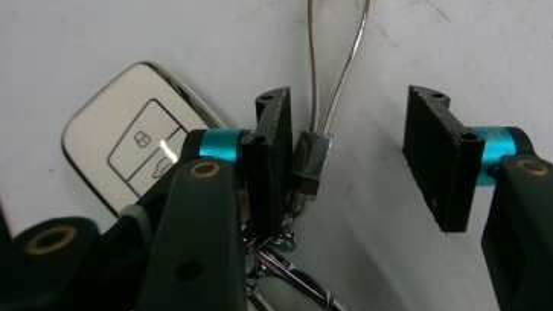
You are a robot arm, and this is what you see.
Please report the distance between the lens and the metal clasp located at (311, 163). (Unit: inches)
3.6 inches.
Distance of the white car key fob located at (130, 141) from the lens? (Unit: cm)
10.7 centimetres.
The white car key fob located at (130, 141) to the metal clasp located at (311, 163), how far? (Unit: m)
0.061 metres.
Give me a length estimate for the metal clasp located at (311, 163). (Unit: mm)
17 millimetres.
